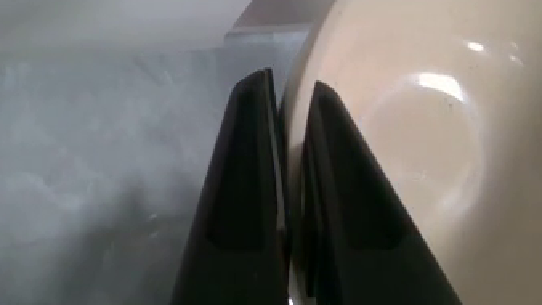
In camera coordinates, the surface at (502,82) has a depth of 17.8 cm.
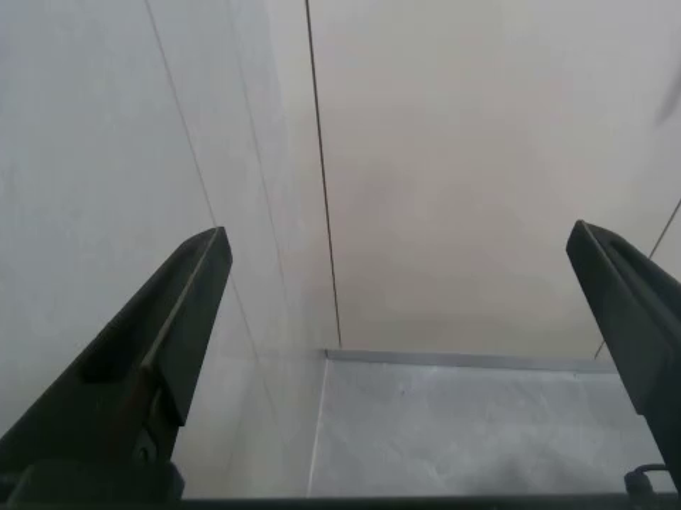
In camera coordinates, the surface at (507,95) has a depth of 42.9 cm.
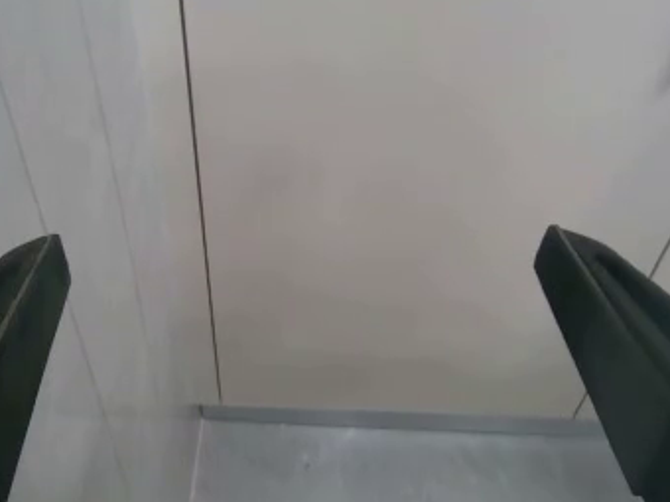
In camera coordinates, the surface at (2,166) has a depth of 22.8 cm.
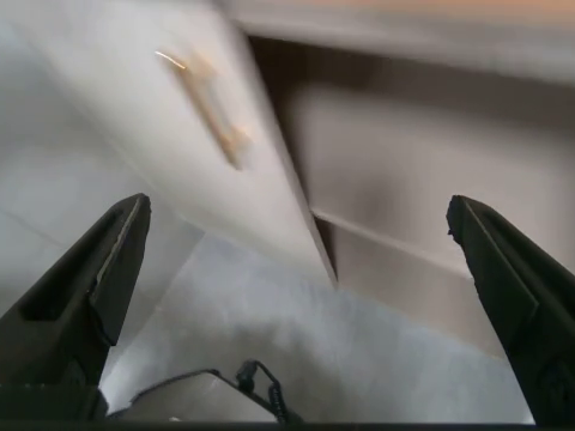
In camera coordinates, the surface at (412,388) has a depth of 74.8 cm.
